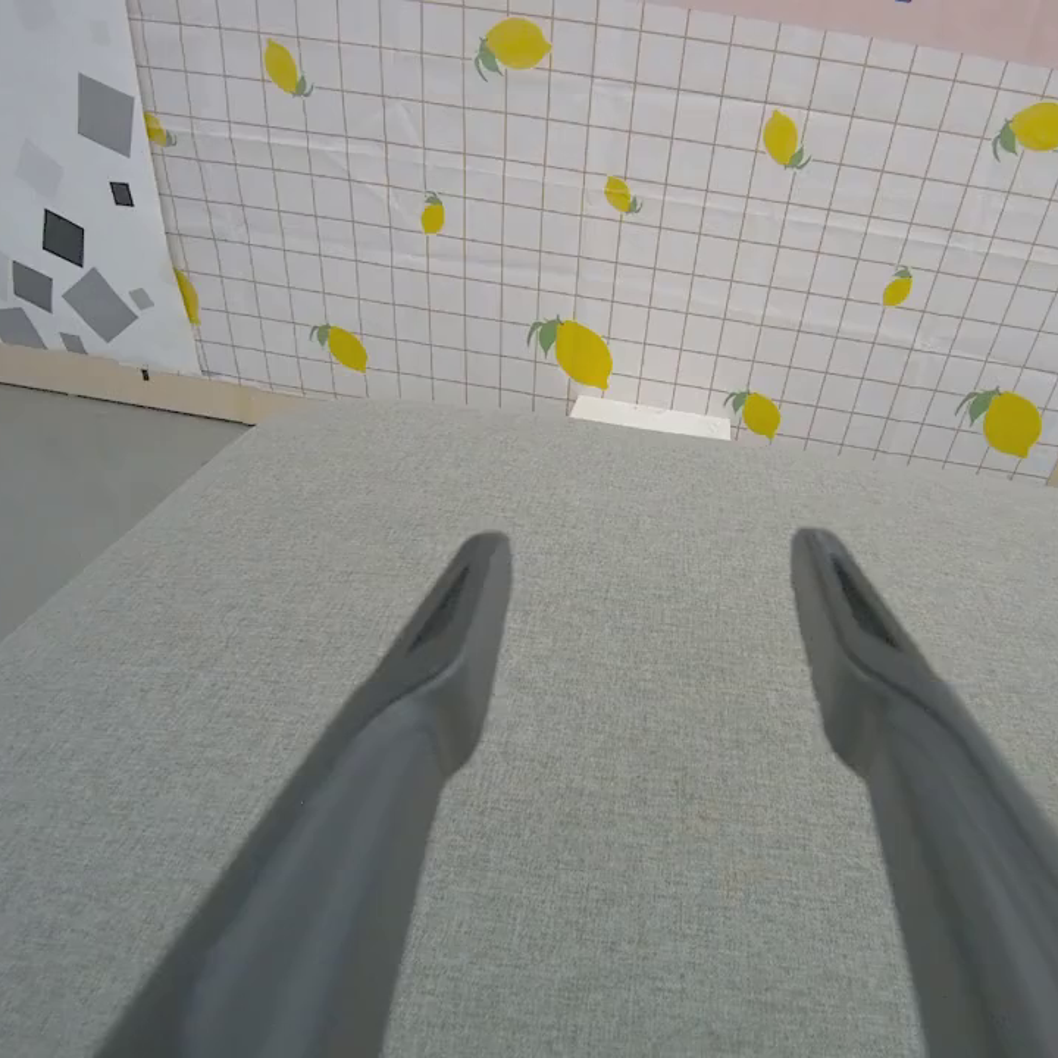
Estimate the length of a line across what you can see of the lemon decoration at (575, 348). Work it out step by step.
Physical size ≈ 11.8 cm
Edges: (542, 320), (609, 377)
Apparent size = √((609 − 542)² + (377 − 320)²) = 88 px
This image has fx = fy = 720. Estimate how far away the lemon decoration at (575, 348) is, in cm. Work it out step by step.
Distance = focal length × physical size / apparent size = 720 × 11.8 / 88 = 96.5 cm
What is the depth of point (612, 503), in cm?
39.6
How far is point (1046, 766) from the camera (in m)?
0.270
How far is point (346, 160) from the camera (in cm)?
86.9
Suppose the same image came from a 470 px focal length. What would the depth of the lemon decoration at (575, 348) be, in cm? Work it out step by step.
Distance = focal length × physical size / apparent size = 470 × 11.8 / 88 = 63.0 cm
